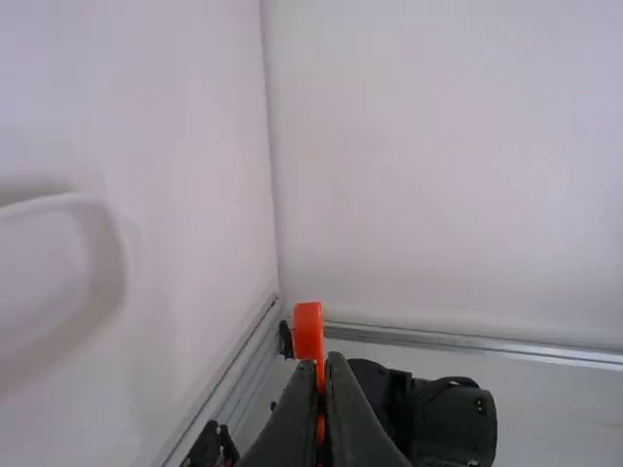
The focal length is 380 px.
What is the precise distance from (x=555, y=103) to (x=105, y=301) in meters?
0.853

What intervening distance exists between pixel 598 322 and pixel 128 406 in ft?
3.214

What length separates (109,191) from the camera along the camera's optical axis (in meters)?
0.425

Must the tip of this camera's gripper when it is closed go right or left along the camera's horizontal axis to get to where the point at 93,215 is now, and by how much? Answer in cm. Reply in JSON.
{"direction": "left", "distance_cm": 22.2}

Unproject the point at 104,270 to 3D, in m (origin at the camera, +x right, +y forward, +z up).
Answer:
(-0.226, 0.396, -0.035)

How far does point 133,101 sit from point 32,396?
331mm

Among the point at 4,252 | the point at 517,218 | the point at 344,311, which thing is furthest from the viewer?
the point at 344,311

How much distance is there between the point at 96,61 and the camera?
1.304ft

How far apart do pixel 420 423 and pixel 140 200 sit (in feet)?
1.320

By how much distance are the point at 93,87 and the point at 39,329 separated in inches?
9.78

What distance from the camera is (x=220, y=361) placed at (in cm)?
71.7

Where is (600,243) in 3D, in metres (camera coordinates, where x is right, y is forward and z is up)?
(0.613, 0.822, -0.014)

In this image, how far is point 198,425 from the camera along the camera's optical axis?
1.965 ft

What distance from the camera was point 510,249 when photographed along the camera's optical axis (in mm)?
872

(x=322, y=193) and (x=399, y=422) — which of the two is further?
(x=322, y=193)

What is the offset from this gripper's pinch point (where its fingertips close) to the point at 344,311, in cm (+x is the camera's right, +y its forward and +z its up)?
(6.4, 92.9, -16.6)

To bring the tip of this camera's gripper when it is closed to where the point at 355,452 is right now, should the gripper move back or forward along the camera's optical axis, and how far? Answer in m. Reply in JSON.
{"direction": "back", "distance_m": 0.041}

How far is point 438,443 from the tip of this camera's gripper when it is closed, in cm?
22.4

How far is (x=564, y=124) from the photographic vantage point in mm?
764

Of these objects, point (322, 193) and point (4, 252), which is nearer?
point (4, 252)

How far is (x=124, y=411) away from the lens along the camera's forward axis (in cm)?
46.5

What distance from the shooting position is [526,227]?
33.39 inches

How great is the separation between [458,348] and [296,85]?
74.1 centimetres

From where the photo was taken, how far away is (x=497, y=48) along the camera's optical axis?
0.746 metres

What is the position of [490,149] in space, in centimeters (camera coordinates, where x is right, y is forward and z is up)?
(36.5, 81.2, 18.9)

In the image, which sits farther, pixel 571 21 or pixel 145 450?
pixel 571 21

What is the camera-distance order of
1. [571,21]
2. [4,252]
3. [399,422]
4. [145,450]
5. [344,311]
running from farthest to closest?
[344,311], [571,21], [145,450], [4,252], [399,422]
